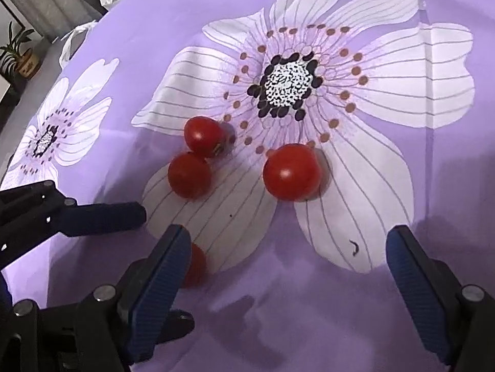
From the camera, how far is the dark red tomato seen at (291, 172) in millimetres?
162 mm
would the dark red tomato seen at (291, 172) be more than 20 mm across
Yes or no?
Yes
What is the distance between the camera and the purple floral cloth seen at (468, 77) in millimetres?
159 mm
